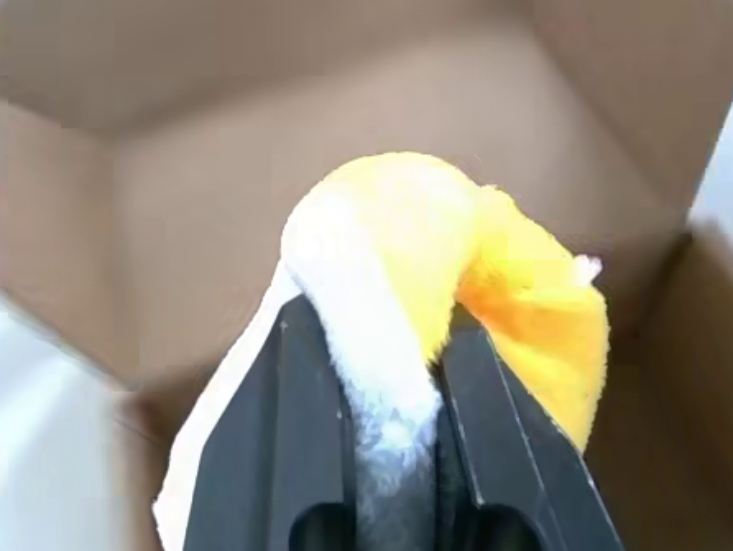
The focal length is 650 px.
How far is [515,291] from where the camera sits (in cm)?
10.4

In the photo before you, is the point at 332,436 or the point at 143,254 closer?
the point at 332,436

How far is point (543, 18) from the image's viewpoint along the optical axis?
0.263m

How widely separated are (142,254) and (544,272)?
17.4cm

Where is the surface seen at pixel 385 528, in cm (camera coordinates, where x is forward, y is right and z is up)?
(6.2, 0.2, -2.4)

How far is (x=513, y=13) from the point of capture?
27.5 cm

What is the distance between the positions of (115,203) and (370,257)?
20.4 centimetres

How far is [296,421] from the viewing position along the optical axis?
0.204ft

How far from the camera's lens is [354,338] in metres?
0.069

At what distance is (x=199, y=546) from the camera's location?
2.14 inches

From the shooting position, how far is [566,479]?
0.062 m

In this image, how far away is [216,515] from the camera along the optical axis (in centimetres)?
5.6

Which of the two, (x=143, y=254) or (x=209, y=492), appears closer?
(x=209, y=492)

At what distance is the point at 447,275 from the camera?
0.271 feet

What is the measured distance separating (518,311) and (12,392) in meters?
0.200

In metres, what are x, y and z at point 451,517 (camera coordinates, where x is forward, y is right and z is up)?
(0.061, 0.008, -0.023)

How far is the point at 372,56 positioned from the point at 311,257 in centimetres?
21.3

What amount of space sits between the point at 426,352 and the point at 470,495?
0.018 metres

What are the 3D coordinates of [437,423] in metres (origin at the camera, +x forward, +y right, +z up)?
(0.066, 0.007, -0.015)
